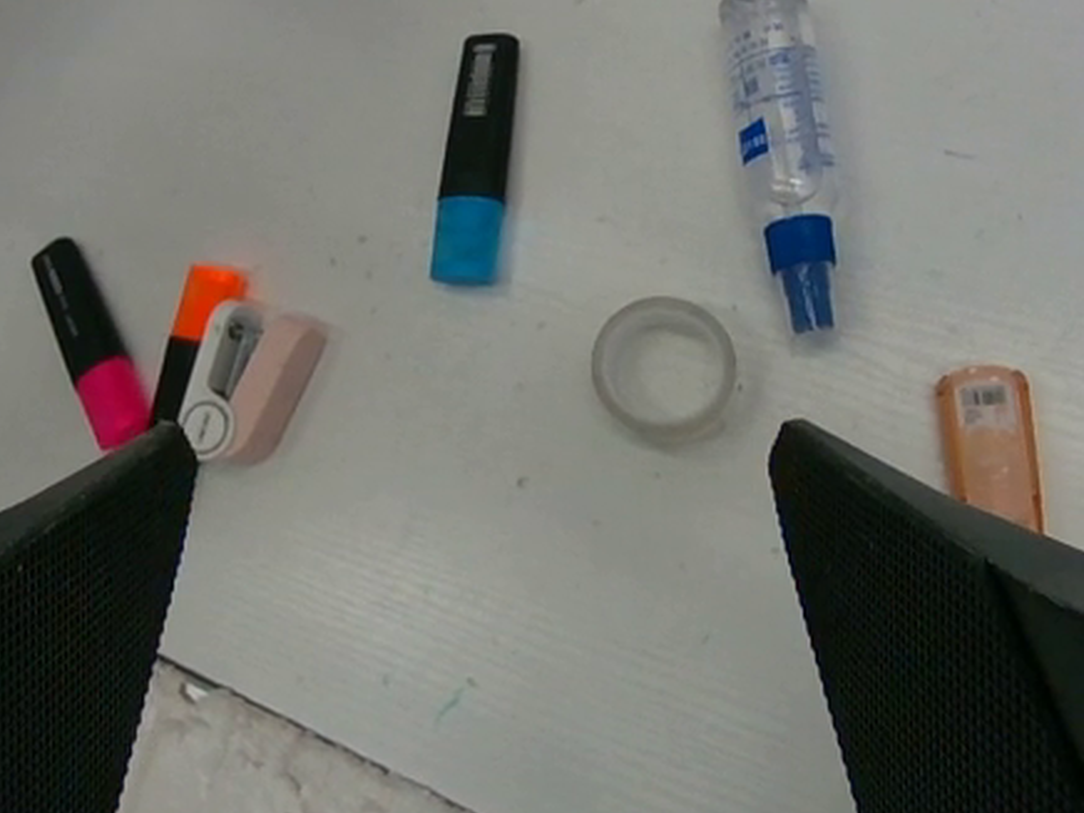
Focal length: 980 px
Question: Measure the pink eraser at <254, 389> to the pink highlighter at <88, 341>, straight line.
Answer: 9.5 cm.

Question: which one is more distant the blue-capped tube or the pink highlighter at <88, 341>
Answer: The pink highlighter.

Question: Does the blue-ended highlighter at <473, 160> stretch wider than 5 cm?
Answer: No.

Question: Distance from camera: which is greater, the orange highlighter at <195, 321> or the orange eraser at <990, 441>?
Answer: The orange highlighter.

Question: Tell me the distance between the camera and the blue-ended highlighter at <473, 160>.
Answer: 38.6 cm.

